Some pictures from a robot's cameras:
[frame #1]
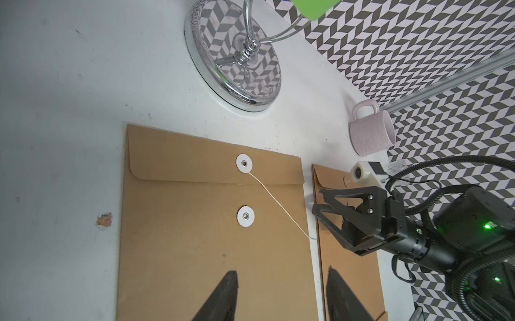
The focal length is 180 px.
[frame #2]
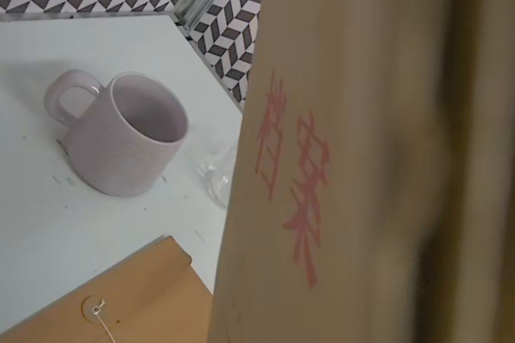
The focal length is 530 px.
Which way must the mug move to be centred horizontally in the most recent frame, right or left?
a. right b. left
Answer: a
